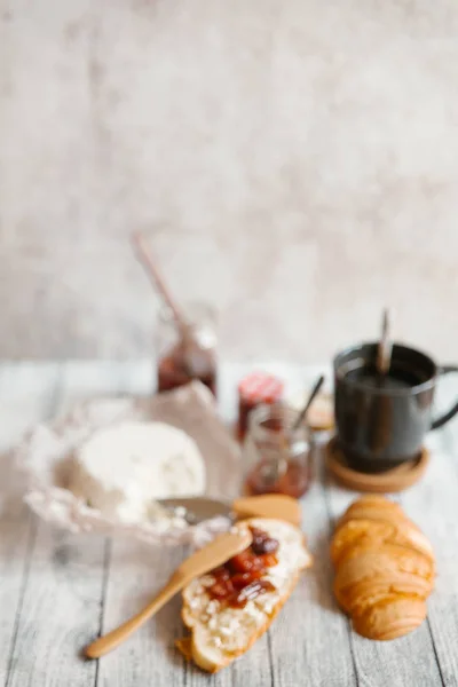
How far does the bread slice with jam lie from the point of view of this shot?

0.990 m

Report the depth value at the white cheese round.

1.102 m

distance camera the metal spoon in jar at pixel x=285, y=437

1.131 m

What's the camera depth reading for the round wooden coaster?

1.139 m

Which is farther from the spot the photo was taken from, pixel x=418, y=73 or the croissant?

Pixel x=418, y=73

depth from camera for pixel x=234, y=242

1.320 m

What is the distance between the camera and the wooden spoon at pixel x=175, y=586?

1.002 m

